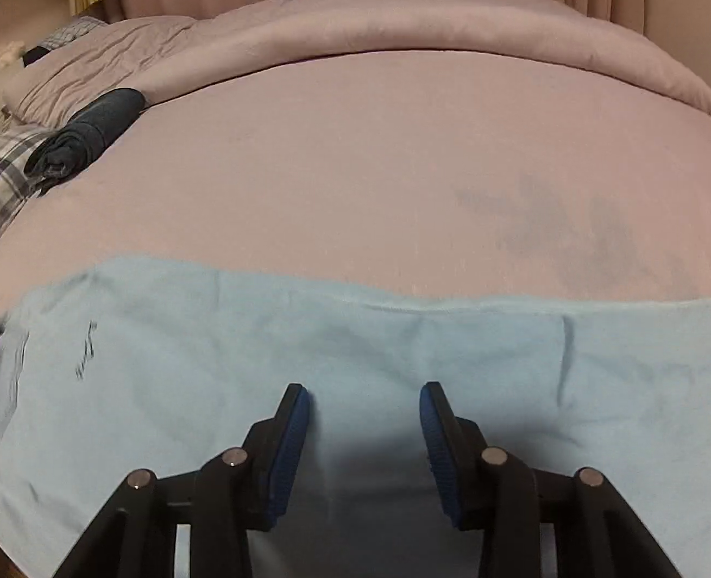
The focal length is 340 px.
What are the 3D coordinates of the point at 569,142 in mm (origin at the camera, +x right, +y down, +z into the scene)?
(166, -119, 205)

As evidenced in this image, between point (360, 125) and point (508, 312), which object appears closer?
point (508, 312)

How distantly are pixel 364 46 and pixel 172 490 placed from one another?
0.57 m

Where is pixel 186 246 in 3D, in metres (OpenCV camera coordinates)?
(-0.107, -0.028, 0.191)

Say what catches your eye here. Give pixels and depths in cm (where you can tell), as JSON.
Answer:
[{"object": "legs", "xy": [203, 346], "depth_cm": 13.6}, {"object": "rolled pink duvet", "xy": [421, 25]}]

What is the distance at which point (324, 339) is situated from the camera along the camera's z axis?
0.13 metres

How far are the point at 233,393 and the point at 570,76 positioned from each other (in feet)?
1.72

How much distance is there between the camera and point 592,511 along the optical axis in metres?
0.05

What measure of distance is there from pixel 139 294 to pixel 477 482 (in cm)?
18.6

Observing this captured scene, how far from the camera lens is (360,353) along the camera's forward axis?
0.12m

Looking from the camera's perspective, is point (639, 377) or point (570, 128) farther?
point (570, 128)

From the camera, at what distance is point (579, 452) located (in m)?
0.09

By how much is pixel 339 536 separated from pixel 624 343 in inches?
5.27

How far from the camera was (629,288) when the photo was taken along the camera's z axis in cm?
11.9

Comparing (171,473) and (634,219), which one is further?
(634,219)

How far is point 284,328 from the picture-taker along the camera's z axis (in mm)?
134

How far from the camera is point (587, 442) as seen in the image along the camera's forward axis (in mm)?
89

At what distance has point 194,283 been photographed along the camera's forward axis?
15.9 cm
